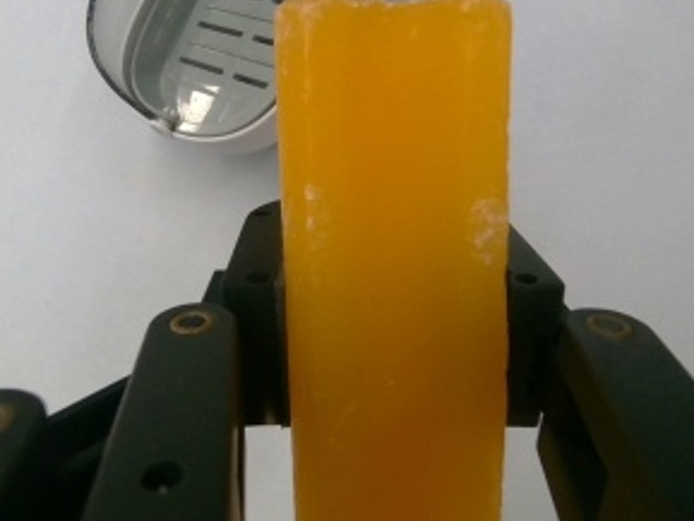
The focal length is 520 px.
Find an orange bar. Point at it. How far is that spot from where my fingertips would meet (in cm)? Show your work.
Where the fingertips would meet: at (359, 234), depth ≈ 10.8 cm
Orange bar: at (390, 70), depth ≈ 7.0 cm
Ahead = object depth - fingertip depth = 7.0 - 10.8 = -3.8 cm
Right of the fingertips ≈ 0.3 cm
Down from the fingertips ≈ -2.1 cm
Straight-line distance = √(ahead² + right² + down²) = √((-3.8)² + 0.3² + (-2.1)²) = 4.4 cm
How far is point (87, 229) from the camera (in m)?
0.244
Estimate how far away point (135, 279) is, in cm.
23.8
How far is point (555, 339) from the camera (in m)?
0.079
